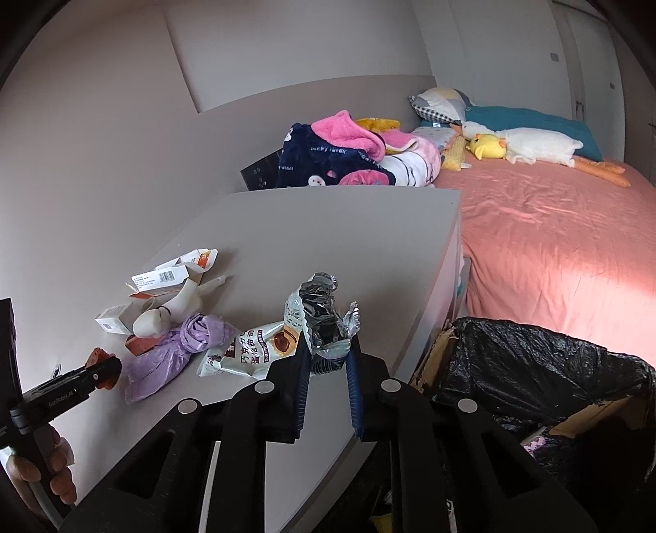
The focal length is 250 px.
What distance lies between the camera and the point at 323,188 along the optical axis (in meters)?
0.39

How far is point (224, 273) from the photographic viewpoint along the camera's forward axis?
277 mm

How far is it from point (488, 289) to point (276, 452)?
27.73 inches

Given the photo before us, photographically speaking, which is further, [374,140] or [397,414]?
[374,140]

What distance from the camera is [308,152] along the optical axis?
20.74 inches

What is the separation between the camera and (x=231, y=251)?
31.5 cm

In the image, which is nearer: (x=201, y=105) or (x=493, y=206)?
(x=201, y=105)

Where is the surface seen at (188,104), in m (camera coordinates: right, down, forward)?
(-0.306, -0.375, 0.394)

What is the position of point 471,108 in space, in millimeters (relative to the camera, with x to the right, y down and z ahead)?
(1008, -1172, 1268)

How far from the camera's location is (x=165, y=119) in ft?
1.20

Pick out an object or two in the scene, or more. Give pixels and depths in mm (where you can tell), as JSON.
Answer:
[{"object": "silver snack wrapper", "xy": [315, 323], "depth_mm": 110}, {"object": "black bag", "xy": [533, 369], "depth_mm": 199}, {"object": "pink sheet", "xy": [553, 245]}]

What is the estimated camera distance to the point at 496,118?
3.587ft

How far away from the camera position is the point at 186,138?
42.1 cm

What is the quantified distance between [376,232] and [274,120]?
55.2cm

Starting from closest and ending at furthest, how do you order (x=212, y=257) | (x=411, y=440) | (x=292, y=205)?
(x=411, y=440), (x=212, y=257), (x=292, y=205)

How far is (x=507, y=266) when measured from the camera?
56.2 centimetres

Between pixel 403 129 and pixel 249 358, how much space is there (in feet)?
5.12

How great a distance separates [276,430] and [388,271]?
164mm
